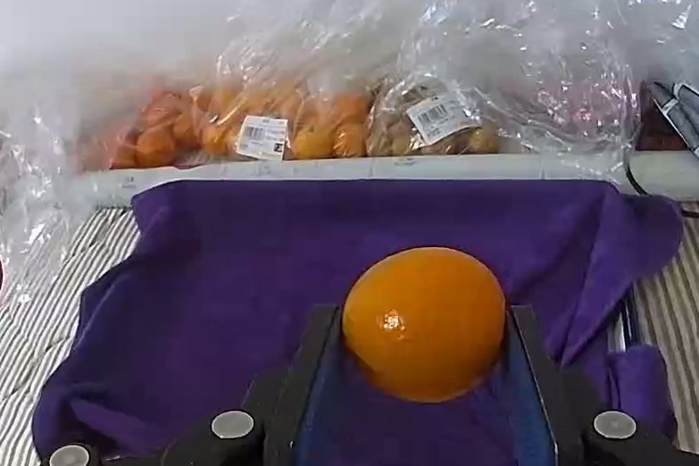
### For a two-finger grasp, how wide is the smooth yellow-orange fruit near (424, 316)? (Unit: centimeters)
approximately 3.3 centimeters

### Order the purple towel near (221, 280) and the smooth yellow-orange fruit near (424, 316) by distance to the camera: which is closest?
the smooth yellow-orange fruit

